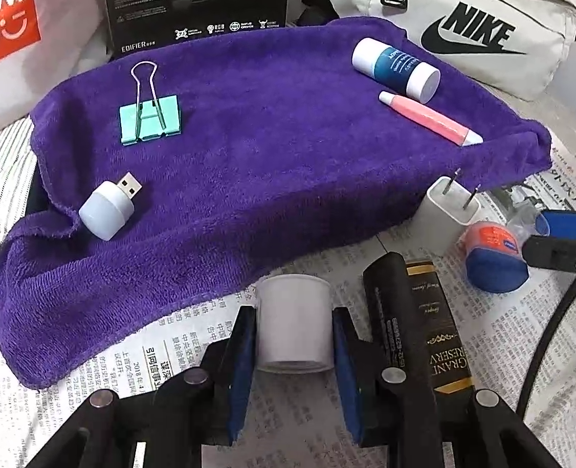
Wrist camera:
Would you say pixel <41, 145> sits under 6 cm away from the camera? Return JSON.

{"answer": false}

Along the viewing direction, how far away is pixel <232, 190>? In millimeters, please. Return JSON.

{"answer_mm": 165}

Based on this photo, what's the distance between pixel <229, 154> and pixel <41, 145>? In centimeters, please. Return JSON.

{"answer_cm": 12.0}

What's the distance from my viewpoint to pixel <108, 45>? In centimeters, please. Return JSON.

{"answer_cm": 27.1}

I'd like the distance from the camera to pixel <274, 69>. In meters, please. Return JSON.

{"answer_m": 0.255}

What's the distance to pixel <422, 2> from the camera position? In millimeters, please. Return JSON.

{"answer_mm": 252}

